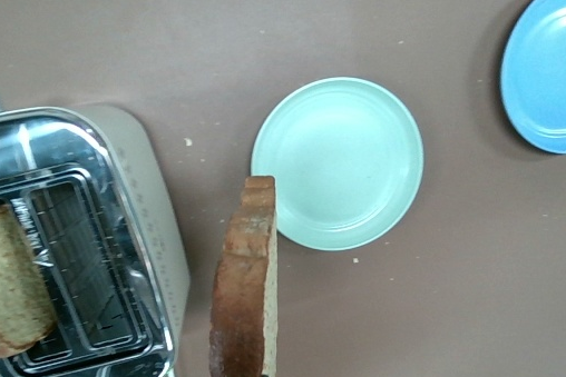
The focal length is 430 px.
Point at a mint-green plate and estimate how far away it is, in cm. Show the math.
Position in the image: (341, 148)
Edges: (305, 87), (376, 238)
Size in pixels = sqrt((376 - 305)**2 + (238 - 87)**2) = 167 px
Real size ~ 19.7 cm
Distance from the camera = focal length * real size / size in pixels = 430 * 19.7 / 167 = 50.7 cm
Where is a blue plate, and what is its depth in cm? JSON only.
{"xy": [560, 58], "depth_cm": 49.4}
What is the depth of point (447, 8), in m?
0.475
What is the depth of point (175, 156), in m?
0.494
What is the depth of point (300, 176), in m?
0.508
